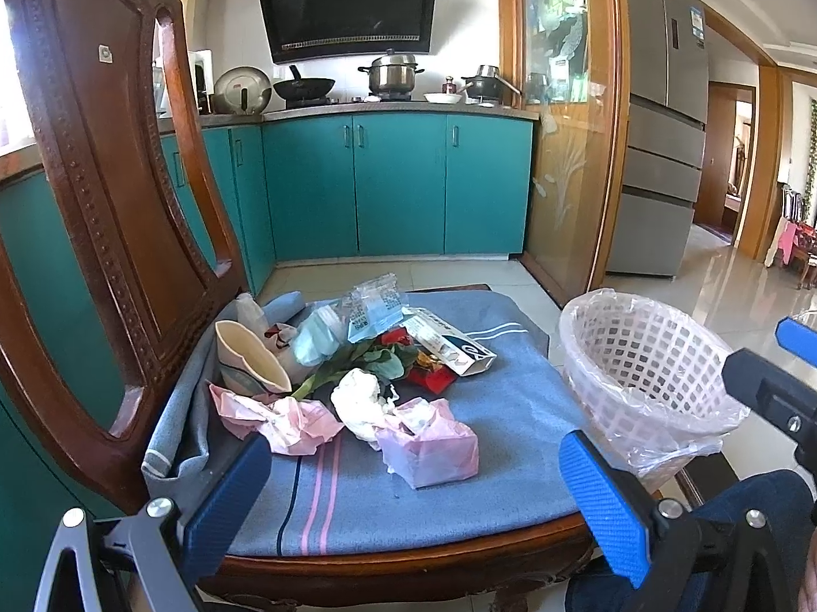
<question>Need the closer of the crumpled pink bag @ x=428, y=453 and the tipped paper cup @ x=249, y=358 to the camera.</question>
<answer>The crumpled pink bag, it seems.</answer>
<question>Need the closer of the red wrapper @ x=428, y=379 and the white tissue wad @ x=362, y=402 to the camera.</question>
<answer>The white tissue wad, it seems.</answer>
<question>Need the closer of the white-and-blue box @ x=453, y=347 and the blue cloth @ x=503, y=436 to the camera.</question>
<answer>The blue cloth, it seems.</answer>
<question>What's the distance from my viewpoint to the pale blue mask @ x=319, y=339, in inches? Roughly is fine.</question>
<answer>Depth: 12 inches.</answer>
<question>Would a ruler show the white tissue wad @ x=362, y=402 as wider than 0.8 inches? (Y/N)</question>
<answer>Y</answer>
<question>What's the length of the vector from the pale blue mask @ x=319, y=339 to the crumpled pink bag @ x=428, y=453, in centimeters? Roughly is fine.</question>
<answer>Around 14 centimeters.</answer>
